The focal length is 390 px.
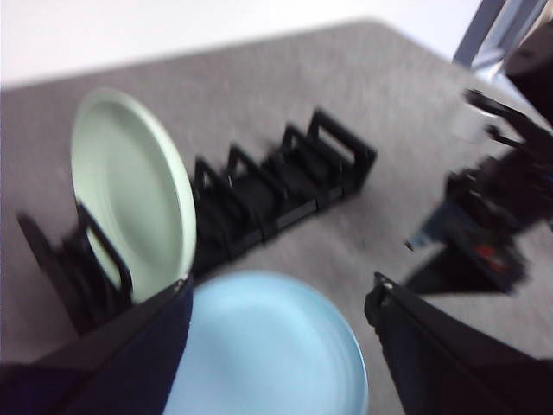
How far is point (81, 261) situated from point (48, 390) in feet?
1.257

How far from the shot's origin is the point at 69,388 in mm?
68

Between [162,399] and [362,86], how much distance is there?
765 mm

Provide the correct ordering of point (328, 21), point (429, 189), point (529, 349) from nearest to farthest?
point (529, 349) → point (429, 189) → point (328, 21)

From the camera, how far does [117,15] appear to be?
64.1cm

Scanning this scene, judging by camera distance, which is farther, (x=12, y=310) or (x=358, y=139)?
(x=358, y=139)

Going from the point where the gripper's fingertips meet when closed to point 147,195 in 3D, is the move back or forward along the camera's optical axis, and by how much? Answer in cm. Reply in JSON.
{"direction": "forward", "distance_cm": 24.3}

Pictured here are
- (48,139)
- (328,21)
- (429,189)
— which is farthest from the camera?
(328,21)

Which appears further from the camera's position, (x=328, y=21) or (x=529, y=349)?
(x=328, y=21)

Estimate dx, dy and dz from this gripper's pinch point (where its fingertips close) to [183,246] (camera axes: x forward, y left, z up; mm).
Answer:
(178, 79, -4)

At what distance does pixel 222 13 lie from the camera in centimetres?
76.5

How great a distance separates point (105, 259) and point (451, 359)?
1.319ft

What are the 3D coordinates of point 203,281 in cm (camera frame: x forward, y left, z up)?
(44.3, 9.0, -8.3)

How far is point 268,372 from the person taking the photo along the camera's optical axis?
0.386m

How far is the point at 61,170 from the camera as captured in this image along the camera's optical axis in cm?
51.1

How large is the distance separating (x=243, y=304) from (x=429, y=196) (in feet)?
1.112

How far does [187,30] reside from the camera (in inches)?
29.21

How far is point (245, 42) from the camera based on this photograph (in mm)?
832

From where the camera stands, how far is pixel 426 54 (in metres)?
0.949

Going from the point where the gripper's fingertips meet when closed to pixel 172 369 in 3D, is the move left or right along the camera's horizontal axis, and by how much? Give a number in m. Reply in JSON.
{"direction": "left", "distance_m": 0.032}

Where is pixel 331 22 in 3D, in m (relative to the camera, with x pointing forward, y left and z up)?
(0.982, -0.120, 0.464)

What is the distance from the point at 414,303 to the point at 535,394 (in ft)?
0.154

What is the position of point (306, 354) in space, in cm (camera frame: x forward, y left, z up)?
(40.1, -2.4, -15.0)

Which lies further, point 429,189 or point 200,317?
point 429,189

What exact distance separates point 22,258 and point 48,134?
0.678 feet

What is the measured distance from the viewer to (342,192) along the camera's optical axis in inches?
21.41

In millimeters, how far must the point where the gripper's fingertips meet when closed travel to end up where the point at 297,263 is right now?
348
